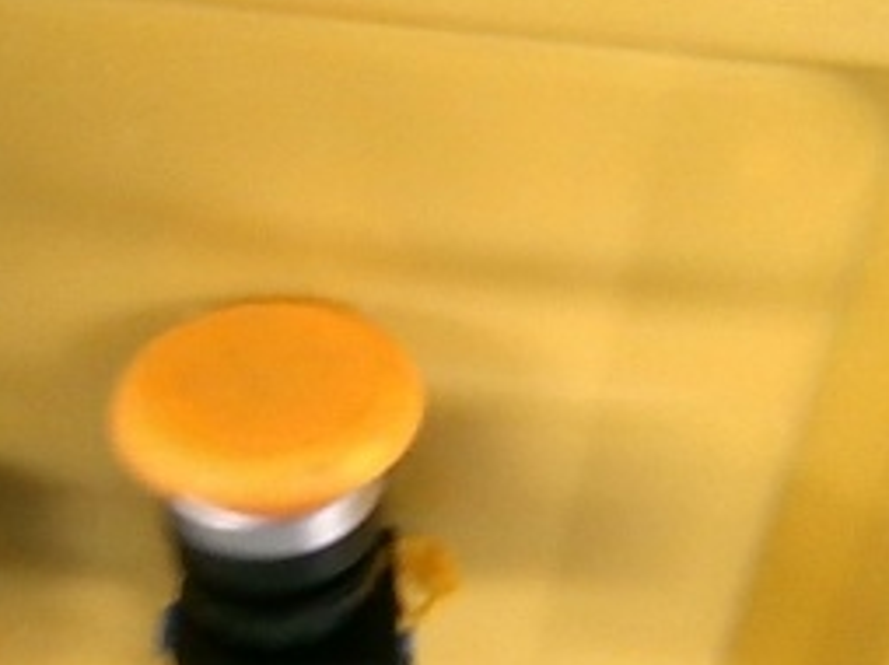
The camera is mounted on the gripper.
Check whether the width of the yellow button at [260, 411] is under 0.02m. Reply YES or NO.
NO.
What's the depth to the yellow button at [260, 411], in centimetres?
17.2cm.
